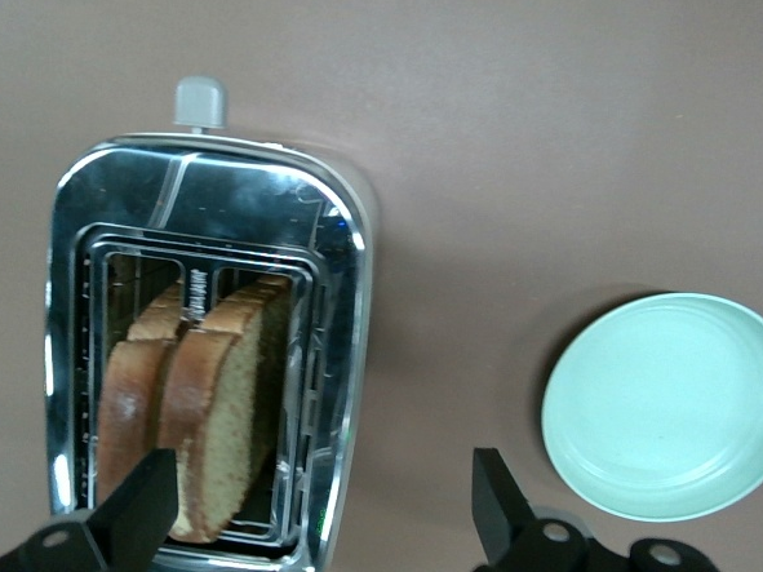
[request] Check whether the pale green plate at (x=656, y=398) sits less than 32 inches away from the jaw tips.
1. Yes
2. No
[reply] 1
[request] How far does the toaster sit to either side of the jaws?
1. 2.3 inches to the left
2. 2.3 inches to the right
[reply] 1
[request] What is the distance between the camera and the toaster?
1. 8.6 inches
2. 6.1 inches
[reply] 1
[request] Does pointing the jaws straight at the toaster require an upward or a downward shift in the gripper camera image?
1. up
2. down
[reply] 1
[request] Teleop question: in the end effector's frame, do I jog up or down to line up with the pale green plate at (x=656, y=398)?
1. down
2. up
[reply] 1
